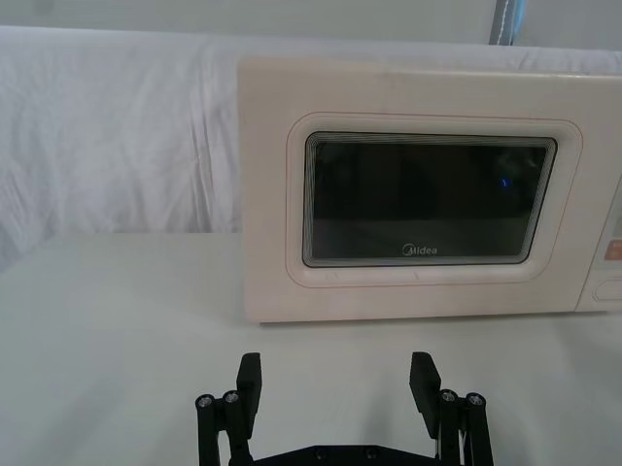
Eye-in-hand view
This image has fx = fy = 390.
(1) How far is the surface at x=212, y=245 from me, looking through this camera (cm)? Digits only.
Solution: 59.5
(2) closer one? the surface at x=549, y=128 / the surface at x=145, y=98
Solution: surface at x=549, y=128
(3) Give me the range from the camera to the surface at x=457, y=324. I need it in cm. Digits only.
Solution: 40.6
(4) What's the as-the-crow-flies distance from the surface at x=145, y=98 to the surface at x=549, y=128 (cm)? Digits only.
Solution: 56.6
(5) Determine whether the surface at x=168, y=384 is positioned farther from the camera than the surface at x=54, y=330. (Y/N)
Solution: N.
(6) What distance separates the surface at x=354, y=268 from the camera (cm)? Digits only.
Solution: 36.9
